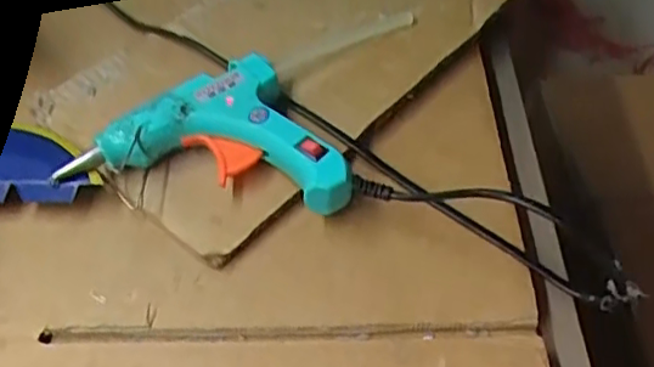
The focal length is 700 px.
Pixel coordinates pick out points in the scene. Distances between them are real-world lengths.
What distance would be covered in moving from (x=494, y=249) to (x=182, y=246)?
0.492 feet

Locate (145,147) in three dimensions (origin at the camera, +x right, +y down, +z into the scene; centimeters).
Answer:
(-9.0, -1.8, 34.7)

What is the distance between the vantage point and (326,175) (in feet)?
1.077

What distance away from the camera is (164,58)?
0.404 meters

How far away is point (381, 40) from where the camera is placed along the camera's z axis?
40.5 cm

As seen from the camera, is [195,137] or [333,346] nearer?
[333,346]

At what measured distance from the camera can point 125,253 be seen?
0.339m

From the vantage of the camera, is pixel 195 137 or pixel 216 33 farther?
pixel 216 33

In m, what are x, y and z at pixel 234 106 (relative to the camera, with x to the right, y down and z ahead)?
(-0.048, -0.040, 0.359)

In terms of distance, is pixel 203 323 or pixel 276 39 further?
pixel 276 39

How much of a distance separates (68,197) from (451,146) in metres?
0.200

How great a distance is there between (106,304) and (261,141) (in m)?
0.107

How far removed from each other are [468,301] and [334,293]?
0.061m

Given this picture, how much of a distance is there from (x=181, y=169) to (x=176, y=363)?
0.102m

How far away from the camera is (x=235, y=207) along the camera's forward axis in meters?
0.347

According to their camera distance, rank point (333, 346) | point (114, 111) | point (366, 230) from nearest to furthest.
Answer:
1. point (333, 346)
2. point (366, 230)
3. point (114, 111)

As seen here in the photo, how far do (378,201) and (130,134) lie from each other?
5.01 inches

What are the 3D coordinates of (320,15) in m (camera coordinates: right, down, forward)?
(-0.004, -0.102, 0.425)

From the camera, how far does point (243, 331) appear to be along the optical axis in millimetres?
317

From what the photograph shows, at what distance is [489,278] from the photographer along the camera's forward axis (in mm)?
326

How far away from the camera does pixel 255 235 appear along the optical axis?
0.343 m

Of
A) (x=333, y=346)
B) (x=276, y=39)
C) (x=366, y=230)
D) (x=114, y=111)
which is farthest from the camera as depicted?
(x=276, y=39)

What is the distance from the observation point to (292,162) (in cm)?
34.3
